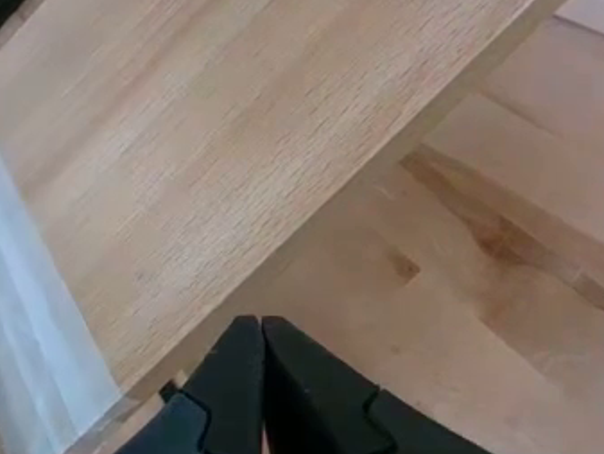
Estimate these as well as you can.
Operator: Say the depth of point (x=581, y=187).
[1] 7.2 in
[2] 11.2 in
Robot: [2]
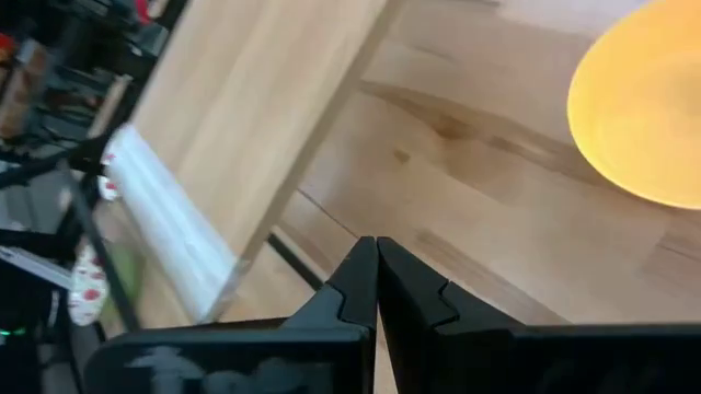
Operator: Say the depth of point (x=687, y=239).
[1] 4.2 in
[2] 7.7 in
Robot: [2]
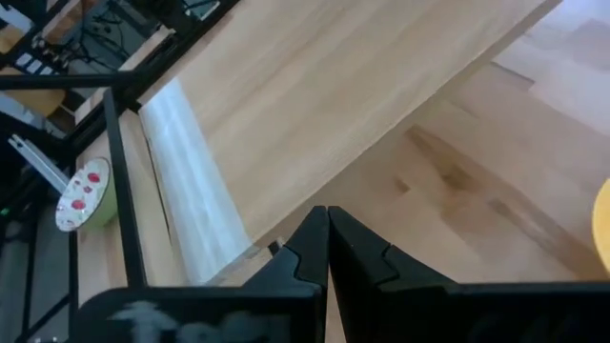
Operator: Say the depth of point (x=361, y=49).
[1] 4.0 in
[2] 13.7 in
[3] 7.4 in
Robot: [3]
